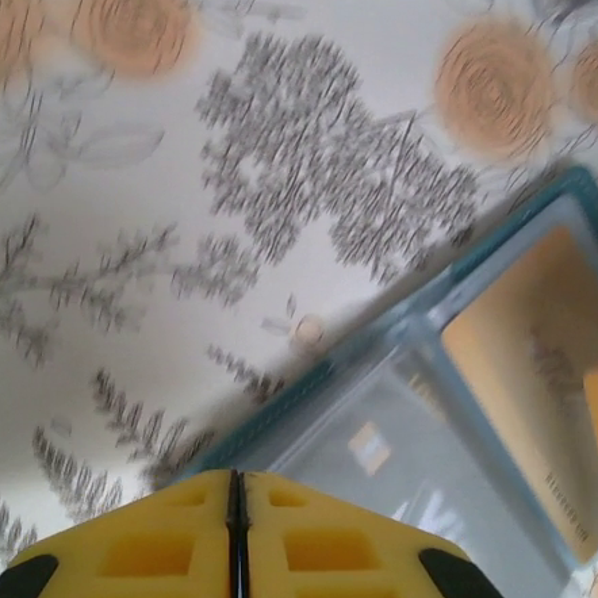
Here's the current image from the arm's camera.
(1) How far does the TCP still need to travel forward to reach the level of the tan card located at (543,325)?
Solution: 6.1 cm
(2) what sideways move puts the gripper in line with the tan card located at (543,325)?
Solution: Right: 8.7 cm
